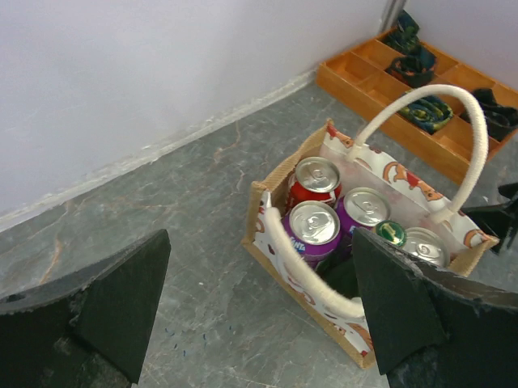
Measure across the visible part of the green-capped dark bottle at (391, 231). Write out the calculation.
Real size ~ 2.3 cm
Endpoints: (379, 224), (405, 240)
Apparent size = sqrt((405 - 379)**2 + (240 - 224)**2) = 31 px
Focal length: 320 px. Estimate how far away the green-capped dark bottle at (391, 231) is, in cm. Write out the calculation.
Depth = focal length * real size / apparent size = 320 * 2.3 / 31 = 23.7 cm
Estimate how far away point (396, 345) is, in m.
0.099
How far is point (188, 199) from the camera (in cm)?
47.9
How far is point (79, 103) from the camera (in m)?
0.383
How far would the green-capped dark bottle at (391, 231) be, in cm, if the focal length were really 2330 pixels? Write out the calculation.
Depth = focal length * real size / apparent size = 2330 * 2.3 / 31 = 172.9 cm
